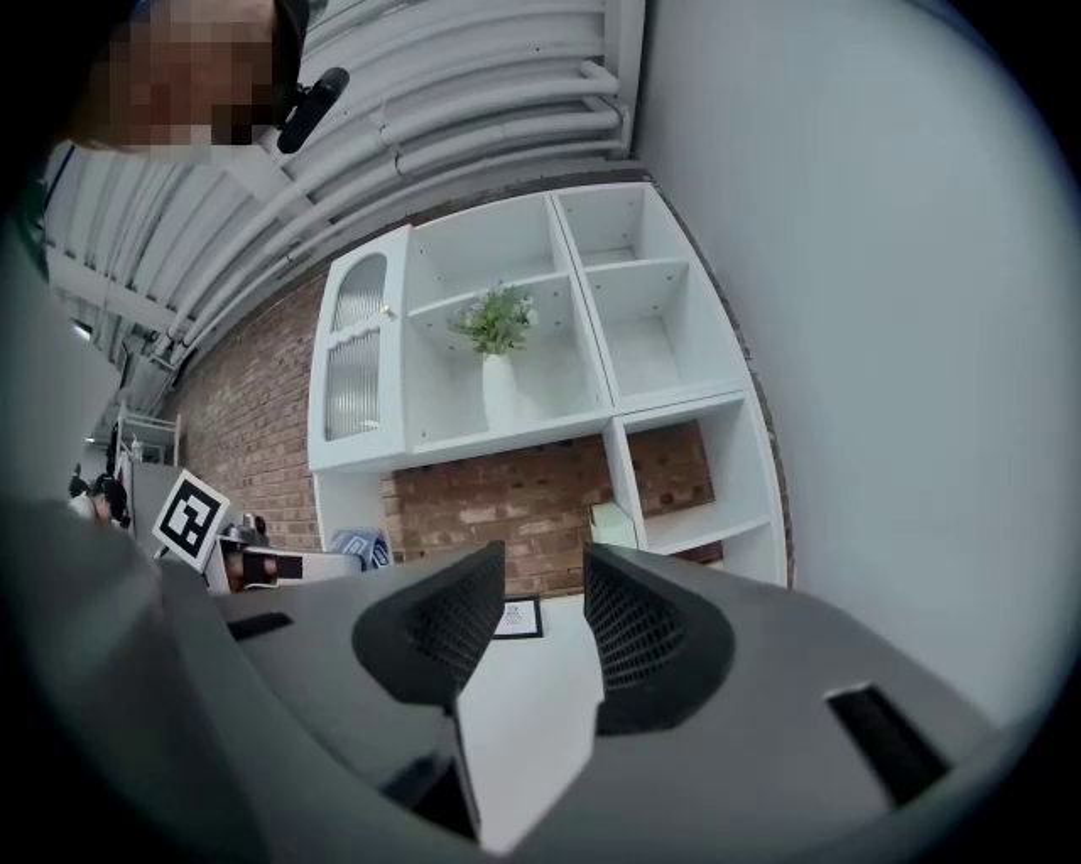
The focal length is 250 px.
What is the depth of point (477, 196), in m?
1.053
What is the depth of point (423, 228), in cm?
61.0
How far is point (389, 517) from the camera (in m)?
0.787
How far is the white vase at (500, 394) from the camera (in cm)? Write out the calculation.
True span ≈ 16.8 cm
Endpoints: (496, 355), (504, 429)
Span in pixels = √((504 − 496)² + (429 − 355)²) = 74 px
Distance = focal length × true span / span in pixels = 250 × 16.8 / 74 = 56.8 cm
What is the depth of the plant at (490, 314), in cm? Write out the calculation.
True span ≈ 13.9 cm
Endpoints: (483, 292), (503, 353)
Span in pixels = √((503 − 483)² + (353 − 292)²) = 64 px
Distance = focal length × true span / span in pixels = 250 × 13.9 / 64 = 54.3 cm
